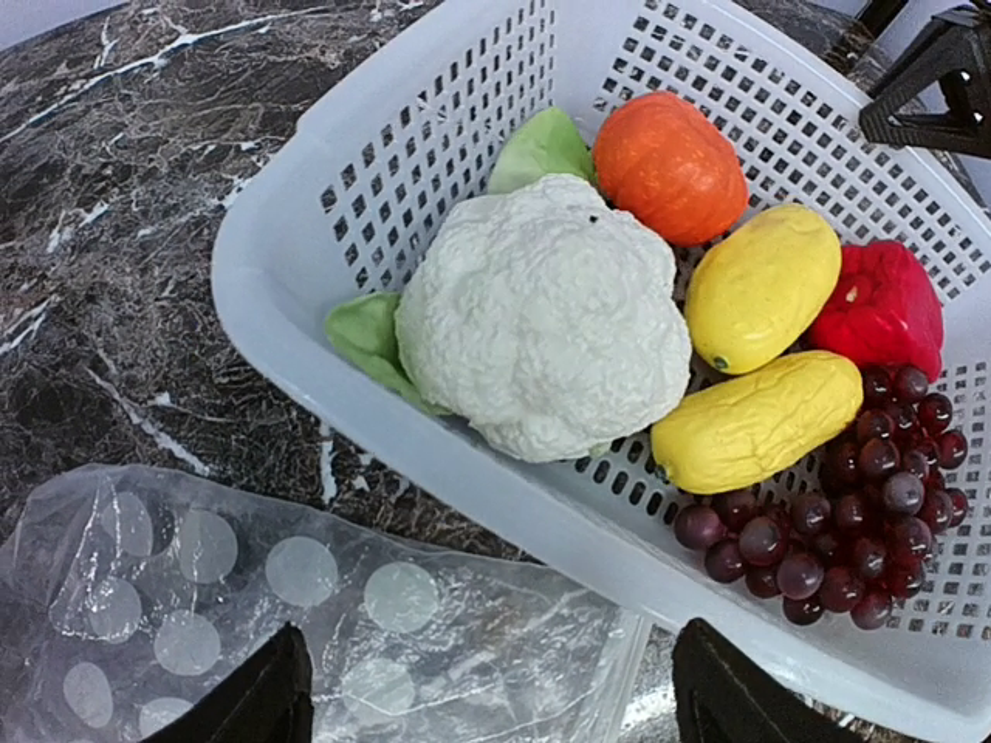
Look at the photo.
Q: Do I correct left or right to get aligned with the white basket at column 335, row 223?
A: left
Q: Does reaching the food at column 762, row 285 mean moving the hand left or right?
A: right
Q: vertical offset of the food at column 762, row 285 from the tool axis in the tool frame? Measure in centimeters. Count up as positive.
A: 3.8
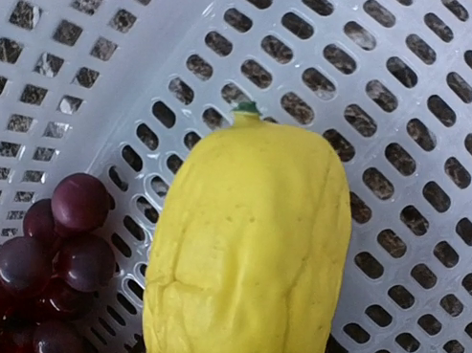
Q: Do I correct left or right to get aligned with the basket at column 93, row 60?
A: left
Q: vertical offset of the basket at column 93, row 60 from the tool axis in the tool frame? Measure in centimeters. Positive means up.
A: 8.1
